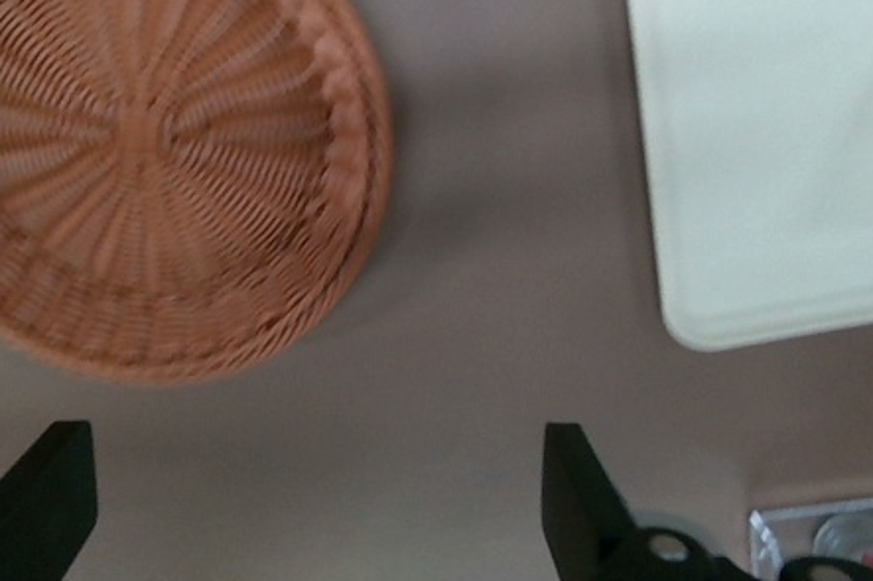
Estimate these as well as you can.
- required lateral move for the round reddish-brown wicker basket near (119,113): Left
- fingers-to-round reddish-brown wicker basket vertical offset, tool frame: Up 49 mm
- fingers to the round reddish-brown wicker basket forward along the approach axis: 297 mm
